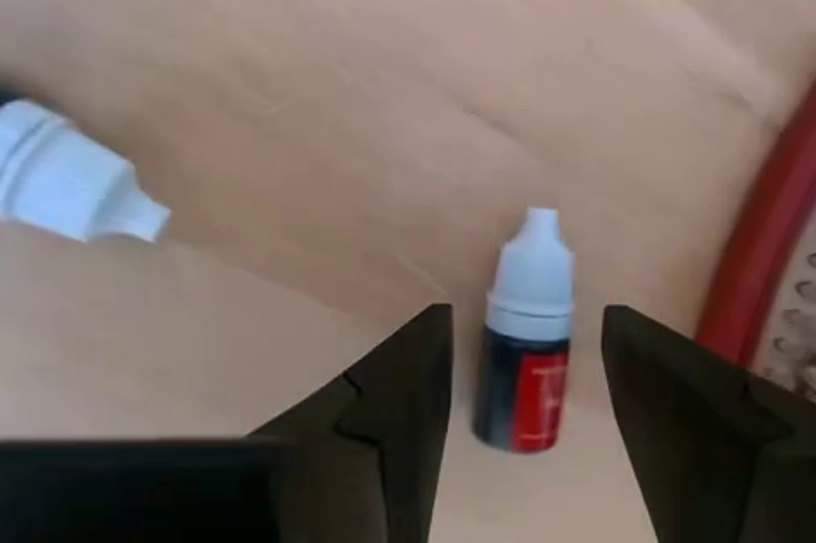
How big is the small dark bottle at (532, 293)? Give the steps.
Real size ≈ 5.3 cm
Edges: (514, 450), (542, 208)
Size in the image = √((542 - 514)² + (450 - 208)²) = 244 px
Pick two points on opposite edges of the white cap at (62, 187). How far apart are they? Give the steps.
Real size ≈ 1.6 cm
Edges: (45, 229), (84, 137)
Size in the image = √((84 - 45)² + (229 - 137)²) = 100 px
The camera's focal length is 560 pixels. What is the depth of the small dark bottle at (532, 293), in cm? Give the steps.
Depth = focal length · real size / size in the image = 560 · 5.3 / 244 = 12.2 cm
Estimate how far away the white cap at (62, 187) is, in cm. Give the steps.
Depth = focal length · real size / size in the image = 560 · 1.6 / 100 = 9.0 cm
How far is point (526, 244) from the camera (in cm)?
11.9
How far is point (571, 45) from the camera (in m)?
0.124
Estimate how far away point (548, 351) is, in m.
0.118
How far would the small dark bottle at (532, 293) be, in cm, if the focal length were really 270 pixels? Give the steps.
Depth = focal length · real size / size in the image = 270 · 5.3 / 244 = 5.9 cm
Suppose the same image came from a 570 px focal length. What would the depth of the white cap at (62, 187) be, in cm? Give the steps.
Depth = focal length · real size / size in the image = 570 · 1.6 / 100 = 9.1 cm
